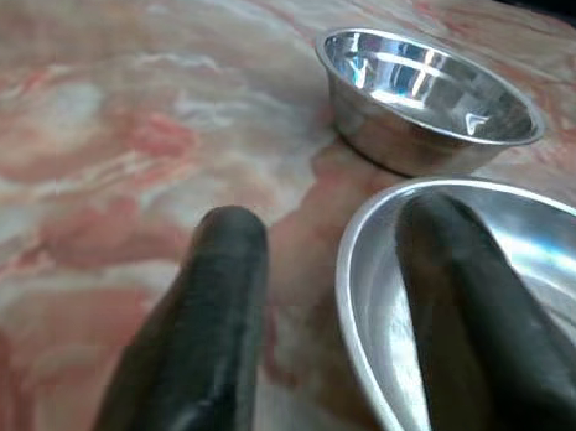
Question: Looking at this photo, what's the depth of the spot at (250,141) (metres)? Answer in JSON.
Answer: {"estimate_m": 0.285}

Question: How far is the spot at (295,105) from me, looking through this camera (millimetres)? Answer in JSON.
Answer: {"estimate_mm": 335}

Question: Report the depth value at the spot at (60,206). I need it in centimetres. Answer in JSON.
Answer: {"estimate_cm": 20.8}

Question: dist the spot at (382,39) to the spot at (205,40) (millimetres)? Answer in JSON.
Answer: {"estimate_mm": 136}

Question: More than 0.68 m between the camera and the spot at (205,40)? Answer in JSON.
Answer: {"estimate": false}

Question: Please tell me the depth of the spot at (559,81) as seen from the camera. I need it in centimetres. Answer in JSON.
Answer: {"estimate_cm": 57.0}

